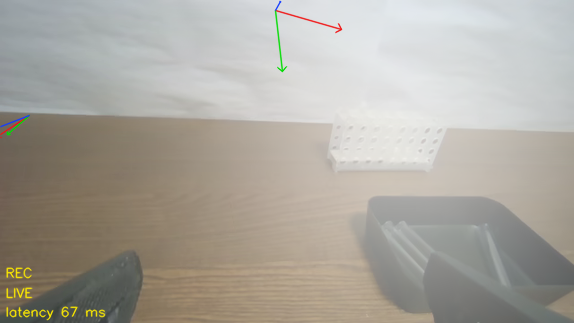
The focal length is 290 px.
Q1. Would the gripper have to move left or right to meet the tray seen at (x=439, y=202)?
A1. right

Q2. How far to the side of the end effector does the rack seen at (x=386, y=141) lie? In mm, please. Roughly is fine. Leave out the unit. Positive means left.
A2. -160

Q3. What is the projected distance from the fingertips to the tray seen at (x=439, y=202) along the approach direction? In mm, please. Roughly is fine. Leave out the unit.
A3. 241

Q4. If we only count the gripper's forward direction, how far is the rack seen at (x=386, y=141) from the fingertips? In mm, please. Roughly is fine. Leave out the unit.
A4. 373

